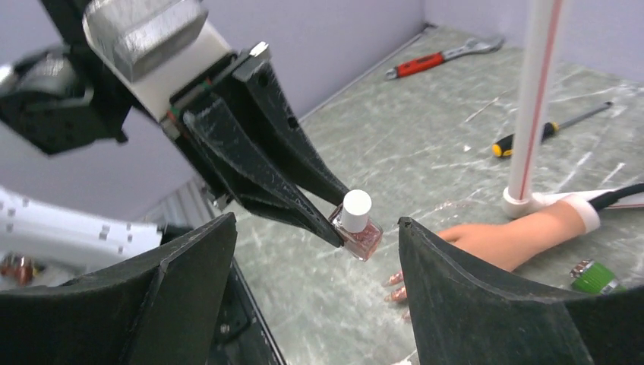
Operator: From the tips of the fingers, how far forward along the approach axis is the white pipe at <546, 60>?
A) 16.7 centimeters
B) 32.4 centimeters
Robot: A
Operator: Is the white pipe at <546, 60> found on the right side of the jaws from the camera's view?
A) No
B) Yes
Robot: B
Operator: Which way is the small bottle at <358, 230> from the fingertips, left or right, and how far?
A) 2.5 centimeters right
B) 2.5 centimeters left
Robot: A
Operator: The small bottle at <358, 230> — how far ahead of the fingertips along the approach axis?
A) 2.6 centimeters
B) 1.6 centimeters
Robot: A
